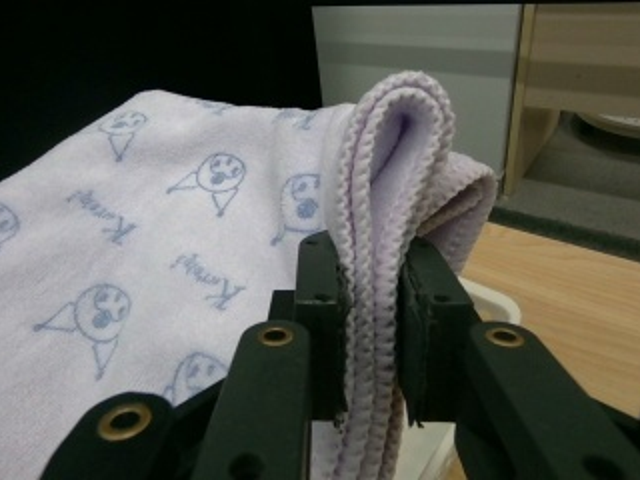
* **line length the towel at pixel (383, 201) to the surface at (25, 361):** 10.1 centimeters
* **the surface at (57, 59) or the towel at pixel (383, 201) farther away:** The surface at (57, 59)
* **est. distance the surface at (357, 275) to the surface at (3, 227):** 11.4 centimeters
